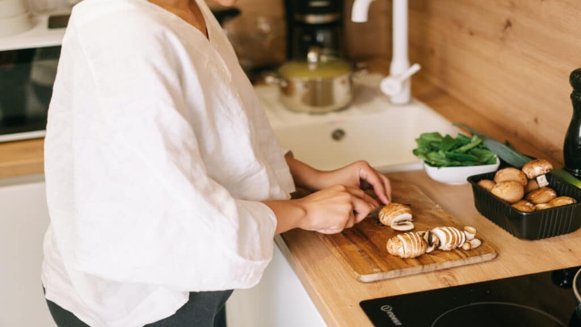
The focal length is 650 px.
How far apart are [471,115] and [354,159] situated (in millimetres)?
317

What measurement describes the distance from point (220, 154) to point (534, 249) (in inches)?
20.9

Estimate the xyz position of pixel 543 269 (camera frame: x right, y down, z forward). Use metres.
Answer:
(0.39, 0.16, 0.98)

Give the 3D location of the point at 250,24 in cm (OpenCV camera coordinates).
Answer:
(-13, -43, 202)

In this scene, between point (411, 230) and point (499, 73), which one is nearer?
point (411, 230)

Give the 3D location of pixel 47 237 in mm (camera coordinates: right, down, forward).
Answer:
(-405, 122, 1075)

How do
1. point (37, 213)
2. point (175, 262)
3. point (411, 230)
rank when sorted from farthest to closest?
point (37, 213)
point (411, 230)
point (175, 262)

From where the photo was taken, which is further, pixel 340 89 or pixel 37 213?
pixel 340 89

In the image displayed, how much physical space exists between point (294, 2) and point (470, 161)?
0.89 meters

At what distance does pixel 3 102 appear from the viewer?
58.5 inches

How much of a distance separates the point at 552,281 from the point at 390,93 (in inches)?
33.4

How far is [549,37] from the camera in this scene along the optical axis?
1315 mm

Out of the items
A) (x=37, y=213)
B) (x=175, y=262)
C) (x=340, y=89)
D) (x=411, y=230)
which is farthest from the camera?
(x=340, y=89)

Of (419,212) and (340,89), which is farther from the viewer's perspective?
(340,89)

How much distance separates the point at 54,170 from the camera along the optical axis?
0.93 meters

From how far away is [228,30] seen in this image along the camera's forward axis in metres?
1.98

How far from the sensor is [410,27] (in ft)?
6.59

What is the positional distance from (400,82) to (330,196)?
0.75m

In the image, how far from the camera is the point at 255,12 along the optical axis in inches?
79.8

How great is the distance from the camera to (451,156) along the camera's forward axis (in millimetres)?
1257

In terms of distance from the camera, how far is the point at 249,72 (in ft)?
6.50

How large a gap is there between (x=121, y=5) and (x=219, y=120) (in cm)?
20

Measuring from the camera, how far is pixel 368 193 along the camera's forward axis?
1.25 meters
